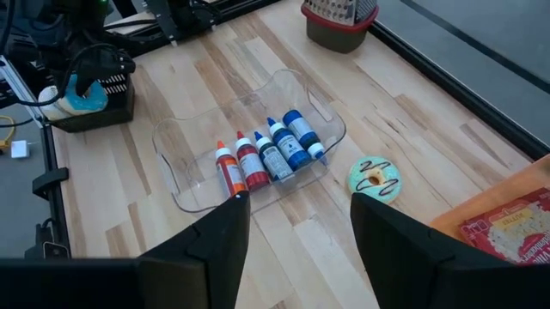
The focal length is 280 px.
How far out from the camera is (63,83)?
0.437 m

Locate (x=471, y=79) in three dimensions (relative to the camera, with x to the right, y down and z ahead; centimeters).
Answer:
(136.1, -53.3, 191.7)

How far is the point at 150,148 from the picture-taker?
53.1cm

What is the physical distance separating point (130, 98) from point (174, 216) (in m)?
0.281

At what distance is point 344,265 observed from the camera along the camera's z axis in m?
0.401

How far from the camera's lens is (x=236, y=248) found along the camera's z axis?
8.5 cm

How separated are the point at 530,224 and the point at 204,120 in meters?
0.559

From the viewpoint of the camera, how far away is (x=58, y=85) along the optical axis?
0.480 metres

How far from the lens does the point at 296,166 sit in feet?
1.490

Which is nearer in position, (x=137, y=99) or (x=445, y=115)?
(x=445, y=115)

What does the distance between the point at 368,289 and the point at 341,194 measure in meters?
0.145

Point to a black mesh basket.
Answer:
(102,108)

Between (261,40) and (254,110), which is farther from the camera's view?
(261,40)

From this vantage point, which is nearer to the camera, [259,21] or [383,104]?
[383,104]

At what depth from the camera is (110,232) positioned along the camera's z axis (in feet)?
1.473

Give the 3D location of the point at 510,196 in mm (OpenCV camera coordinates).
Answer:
(354, 61, 416)

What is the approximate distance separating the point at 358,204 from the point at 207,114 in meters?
0.502

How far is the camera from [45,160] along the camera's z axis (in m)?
0.533
